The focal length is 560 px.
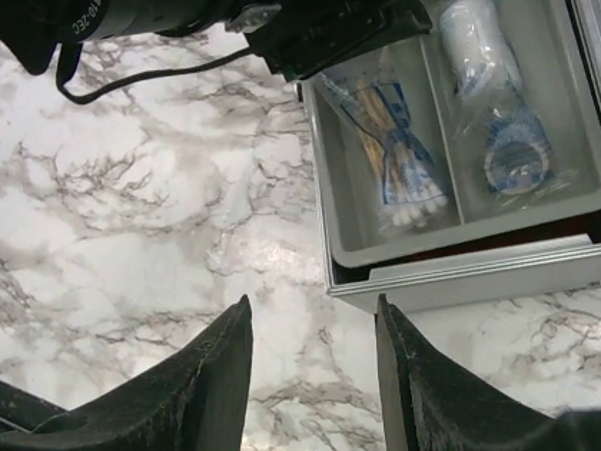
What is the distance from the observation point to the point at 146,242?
50.0cm

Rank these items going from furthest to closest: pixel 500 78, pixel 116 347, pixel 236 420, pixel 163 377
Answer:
1. pixel 116 347
2. pixel 500 78
3. pixel 236 420
4. pixel 163 377

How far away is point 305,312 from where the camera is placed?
0.428 metres

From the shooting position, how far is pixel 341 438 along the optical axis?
1.290ft

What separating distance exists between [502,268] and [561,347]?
0.123 m

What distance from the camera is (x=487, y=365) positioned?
1.214 feet

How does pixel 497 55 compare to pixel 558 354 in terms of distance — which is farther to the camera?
pixel 558 354

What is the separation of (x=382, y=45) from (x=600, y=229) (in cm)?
14.2

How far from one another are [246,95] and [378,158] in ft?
0.702

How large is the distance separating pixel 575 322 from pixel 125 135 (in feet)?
1.376

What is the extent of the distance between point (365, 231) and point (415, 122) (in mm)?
69

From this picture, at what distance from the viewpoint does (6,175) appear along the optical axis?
0.587 m

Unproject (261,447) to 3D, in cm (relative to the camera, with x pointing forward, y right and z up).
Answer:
(41.3, -2.9, -16.5)

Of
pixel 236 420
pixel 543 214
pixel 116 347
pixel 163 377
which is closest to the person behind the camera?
pixel 163 377

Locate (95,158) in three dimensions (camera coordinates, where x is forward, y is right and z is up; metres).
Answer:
(0.548, -0.195, 0.064)

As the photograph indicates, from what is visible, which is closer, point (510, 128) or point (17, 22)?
point (17, 22)

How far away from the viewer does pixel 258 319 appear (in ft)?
1.448

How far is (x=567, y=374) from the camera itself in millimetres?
350

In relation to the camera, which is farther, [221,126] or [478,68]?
[221,126]

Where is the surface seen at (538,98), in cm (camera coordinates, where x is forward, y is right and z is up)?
(29.3, 12.7, 6.8)

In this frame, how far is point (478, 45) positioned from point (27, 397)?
18.44 inches

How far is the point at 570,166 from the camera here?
0.277 m

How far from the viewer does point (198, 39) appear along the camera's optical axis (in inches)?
21.22
